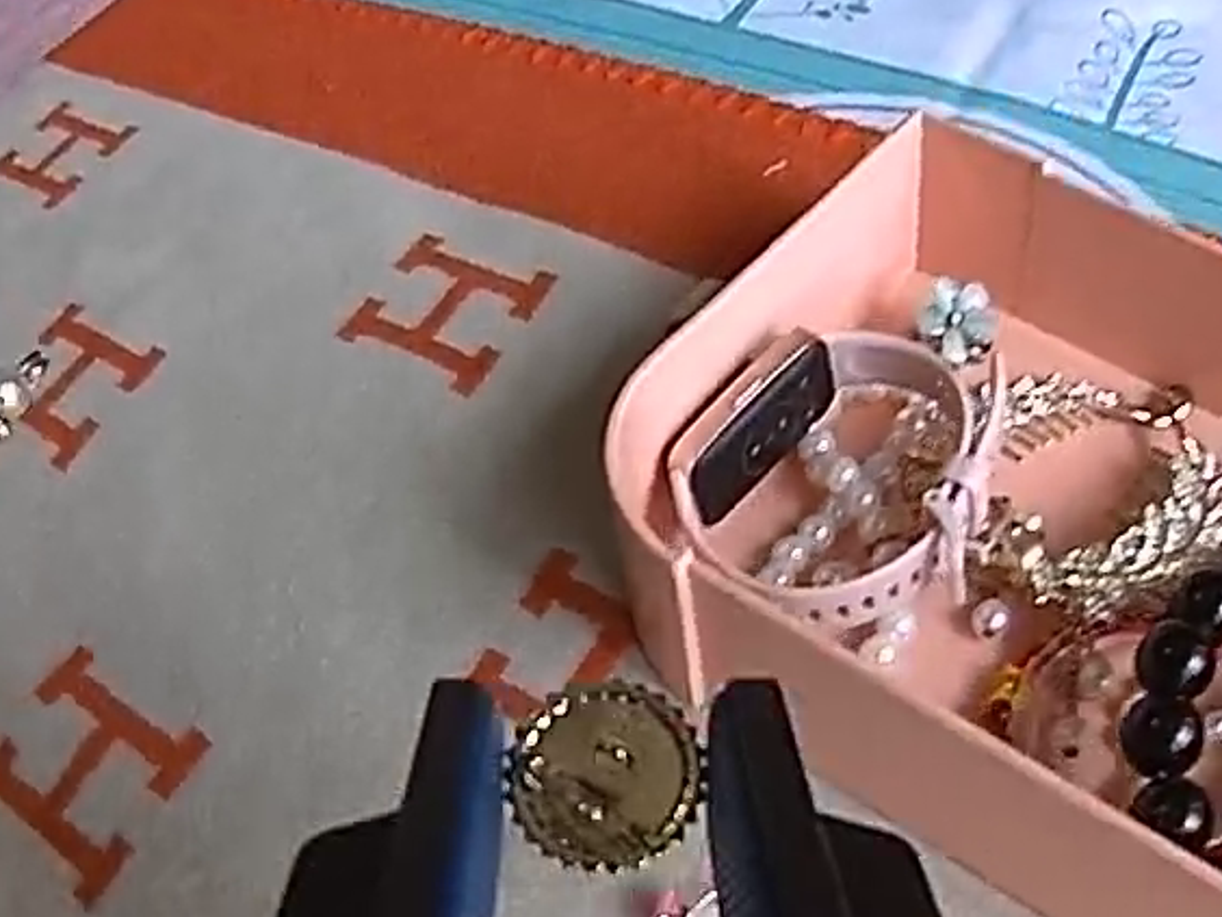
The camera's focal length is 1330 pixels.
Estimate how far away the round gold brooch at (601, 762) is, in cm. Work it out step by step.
Real size ≈ 1.8 cm
Edge pixels: (590, 683), (617, 874)
Size in pixels = √((617 - 590)² + (874 - 683)²) = 193 px
Depth = focal length · real size / size in pixels = 1330 · 1.8 / 193 = 12.4 cm
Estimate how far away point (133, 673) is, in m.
0.271
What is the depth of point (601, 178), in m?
0.367
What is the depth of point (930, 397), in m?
0.274
